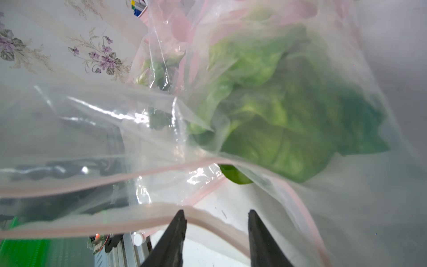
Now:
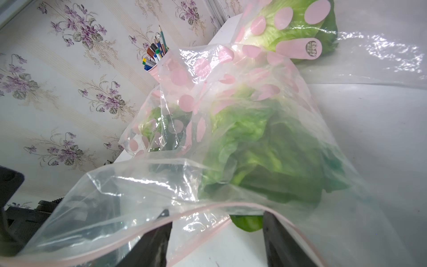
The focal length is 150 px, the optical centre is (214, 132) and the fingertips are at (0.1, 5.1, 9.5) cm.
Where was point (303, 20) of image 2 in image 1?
out of view
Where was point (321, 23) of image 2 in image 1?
out of view
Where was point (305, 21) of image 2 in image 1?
out of view
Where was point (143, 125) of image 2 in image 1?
[137, 78]
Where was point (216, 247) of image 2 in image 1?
[222, 196]
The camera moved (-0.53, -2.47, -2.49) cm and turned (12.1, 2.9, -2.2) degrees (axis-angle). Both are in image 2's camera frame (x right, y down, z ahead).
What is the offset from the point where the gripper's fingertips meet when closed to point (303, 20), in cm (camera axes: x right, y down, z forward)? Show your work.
Match in image 1: out of view, so can't triangulate
Estimated depth ≈ 19.2 cm
Right of the camera ≈ 11.3 cm
Down from the camera ≈ -13.4 cm
Offset = (right, down, depth) - fingertips = (11.3, -13.4, 19.2) - (0.1, 5.1, 9.5) = (11.2, -18.5, 9.7) cm
Between the fingers? no
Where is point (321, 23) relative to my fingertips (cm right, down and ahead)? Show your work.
Match in image 1: out of view, so can't triangulate
Estimated depth ≈ 18.0 cm
Right of the camera ≈ 12.9 cm
Down from the camera ≈ -12.2 cm
Offset = (right, down, depth) - fingertips = (12.9, -12.2, 18.0) - (0.1, 5.1, 9.5) = (12.8, -17.3, 8.5) cm
Between the fingers? no
